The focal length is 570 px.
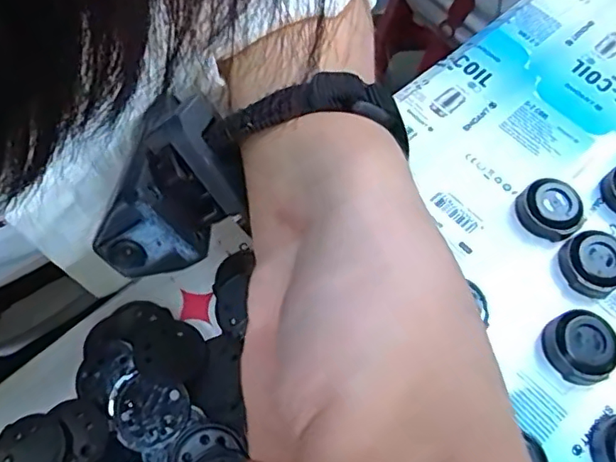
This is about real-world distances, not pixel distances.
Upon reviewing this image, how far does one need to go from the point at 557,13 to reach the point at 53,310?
13.74 inches

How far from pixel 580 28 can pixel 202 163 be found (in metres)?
0.29

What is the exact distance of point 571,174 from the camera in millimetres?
306

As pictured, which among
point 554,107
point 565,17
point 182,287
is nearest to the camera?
point 182,287

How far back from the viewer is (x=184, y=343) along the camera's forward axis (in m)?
0.25

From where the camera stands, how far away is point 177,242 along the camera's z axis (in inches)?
6.74

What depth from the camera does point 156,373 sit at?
23.9cm

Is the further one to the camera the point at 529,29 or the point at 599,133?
the point at 529,29

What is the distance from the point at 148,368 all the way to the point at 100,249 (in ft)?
0.28

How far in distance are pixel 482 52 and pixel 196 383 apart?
249mm

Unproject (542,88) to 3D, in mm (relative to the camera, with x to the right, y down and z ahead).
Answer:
(135, -83, 332)

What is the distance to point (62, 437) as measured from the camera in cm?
23.1

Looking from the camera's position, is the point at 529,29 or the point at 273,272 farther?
the point at 529,29

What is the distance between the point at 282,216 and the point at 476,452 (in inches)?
2.68

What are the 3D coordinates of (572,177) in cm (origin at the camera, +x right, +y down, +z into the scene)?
(14.0, -2.9, 30.6)

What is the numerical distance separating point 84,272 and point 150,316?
0.112 ft

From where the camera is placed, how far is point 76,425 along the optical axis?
232mm

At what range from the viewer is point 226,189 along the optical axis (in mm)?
177

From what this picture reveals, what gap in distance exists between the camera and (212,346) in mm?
249

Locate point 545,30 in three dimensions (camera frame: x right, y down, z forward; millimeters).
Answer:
(147, -125, 356)

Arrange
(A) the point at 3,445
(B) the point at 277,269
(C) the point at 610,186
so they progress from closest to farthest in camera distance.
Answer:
(B) the point at 277,269, (A) the point at 3,445, (C) the point at 610,186

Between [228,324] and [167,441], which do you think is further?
[228,324]

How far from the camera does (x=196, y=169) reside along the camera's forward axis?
174 mm
